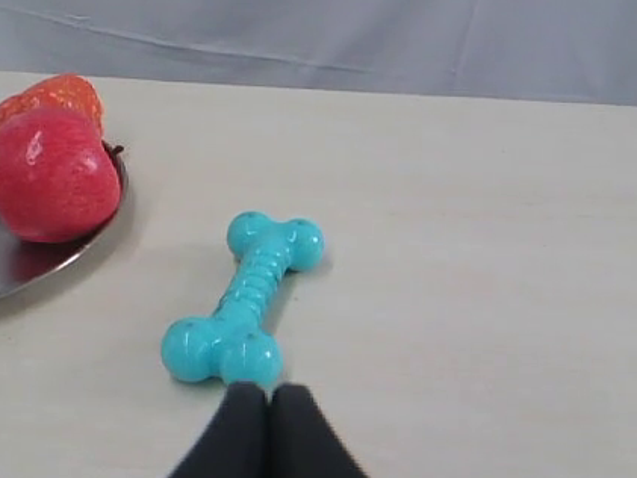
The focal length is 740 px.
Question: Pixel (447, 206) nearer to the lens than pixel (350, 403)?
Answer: No

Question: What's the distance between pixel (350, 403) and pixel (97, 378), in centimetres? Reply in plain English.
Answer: Measured in 3D, the distance from pixel (350, 403) to pixel (97, 378) is 12.6 cm.

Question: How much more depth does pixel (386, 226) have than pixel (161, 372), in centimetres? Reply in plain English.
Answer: The offset in depth of pixel (386, 226) relative to pixel (161, 372) is 12.3 cm.

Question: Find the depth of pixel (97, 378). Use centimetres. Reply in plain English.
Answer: From the viewpoint of this photo, pixel (97, 378) is 36.3 cm away.

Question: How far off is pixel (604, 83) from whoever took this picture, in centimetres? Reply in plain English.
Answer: The distance from the camera to pixel (604, 83) comes out to 108.1 cm.

